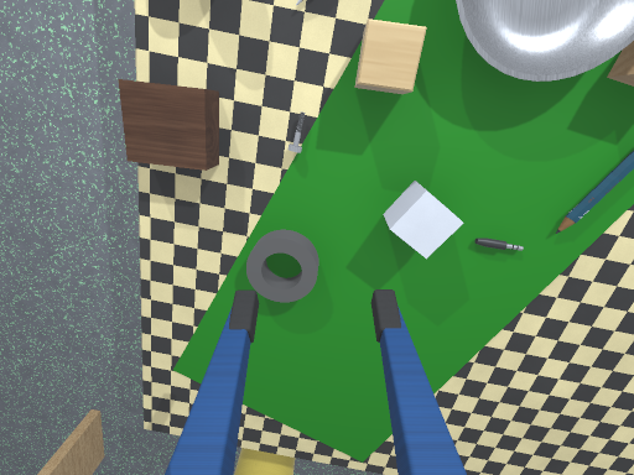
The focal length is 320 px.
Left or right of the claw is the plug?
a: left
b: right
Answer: b
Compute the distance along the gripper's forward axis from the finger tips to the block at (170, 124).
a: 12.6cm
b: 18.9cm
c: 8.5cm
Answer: a
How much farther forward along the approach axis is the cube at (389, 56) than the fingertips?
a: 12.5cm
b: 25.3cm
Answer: a
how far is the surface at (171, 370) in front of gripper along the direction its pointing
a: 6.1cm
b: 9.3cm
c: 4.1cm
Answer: a
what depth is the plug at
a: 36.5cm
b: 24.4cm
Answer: b
